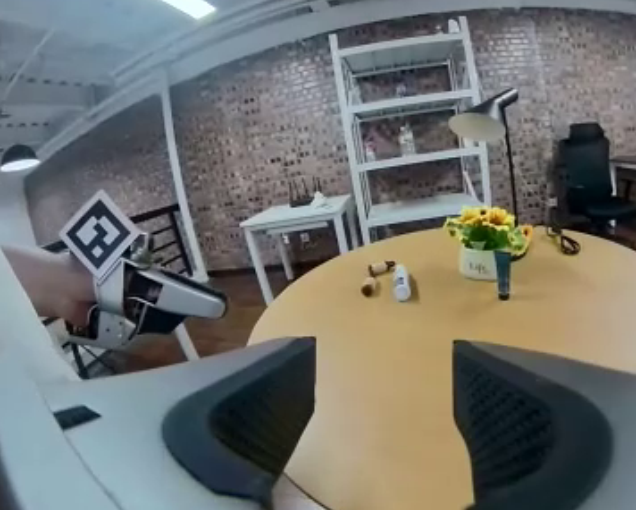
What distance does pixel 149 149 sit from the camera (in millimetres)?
3242

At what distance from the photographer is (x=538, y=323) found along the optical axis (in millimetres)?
387

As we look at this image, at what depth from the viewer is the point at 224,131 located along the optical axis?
2.795 metres

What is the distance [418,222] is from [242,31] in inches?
109.46

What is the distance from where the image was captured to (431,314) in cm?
53.4

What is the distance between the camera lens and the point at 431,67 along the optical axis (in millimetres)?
1920

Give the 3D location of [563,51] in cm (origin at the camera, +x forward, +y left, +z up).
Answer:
(139.7, -227.5, 190.8)

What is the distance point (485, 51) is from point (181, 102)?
11.096 feet

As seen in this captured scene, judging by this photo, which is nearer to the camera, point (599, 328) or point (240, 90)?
point (599, 328)

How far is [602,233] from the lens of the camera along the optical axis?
1.661m

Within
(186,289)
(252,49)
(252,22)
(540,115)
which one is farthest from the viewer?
(252,49)

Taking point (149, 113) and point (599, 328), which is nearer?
point (599, 328)

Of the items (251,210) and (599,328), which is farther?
(251,210)

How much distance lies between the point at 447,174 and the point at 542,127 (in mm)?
1079

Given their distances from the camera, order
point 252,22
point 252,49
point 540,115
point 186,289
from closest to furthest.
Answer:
point 186,289, point 540,115, point 252,22, point 252,49

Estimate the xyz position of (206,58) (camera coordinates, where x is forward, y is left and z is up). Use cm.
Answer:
(254.9, 138.2, 211.3)

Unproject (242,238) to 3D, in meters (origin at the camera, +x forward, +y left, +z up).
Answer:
(3.203, 0.886, 0.174)

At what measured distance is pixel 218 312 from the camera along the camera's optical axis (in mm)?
321

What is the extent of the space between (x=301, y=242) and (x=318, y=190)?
0.614 m

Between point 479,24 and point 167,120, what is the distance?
3.516 metres

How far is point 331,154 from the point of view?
8.281ft

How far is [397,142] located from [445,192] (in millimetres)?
672

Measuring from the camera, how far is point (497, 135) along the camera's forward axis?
0.518m
